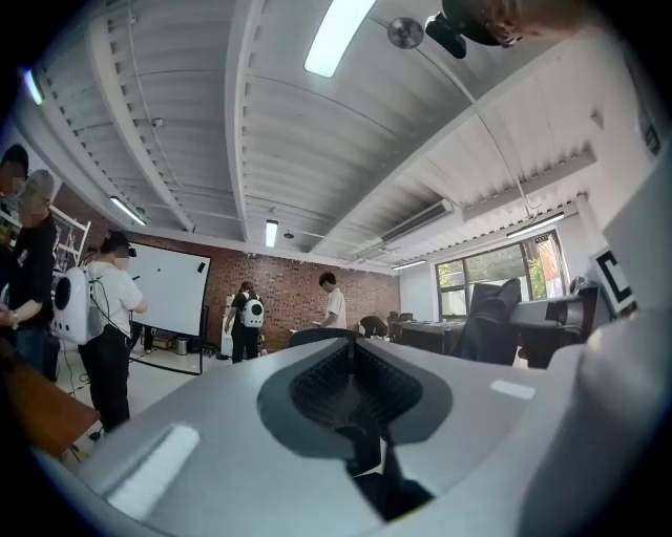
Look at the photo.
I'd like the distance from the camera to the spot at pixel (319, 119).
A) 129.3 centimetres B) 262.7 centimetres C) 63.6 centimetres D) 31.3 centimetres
A) 129.3 centimetres
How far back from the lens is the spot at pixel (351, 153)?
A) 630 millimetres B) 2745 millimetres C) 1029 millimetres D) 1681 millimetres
D) 1681 millimetres
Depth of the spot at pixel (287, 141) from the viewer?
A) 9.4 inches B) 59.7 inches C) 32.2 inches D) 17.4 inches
B) 59.7 inches
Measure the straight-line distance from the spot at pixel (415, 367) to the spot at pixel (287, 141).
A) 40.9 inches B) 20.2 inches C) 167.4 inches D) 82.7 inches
D) 82.7 inches
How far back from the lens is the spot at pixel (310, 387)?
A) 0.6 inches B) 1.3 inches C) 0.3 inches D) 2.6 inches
D) 2.6 inches
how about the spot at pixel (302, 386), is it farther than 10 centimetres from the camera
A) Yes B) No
B) No
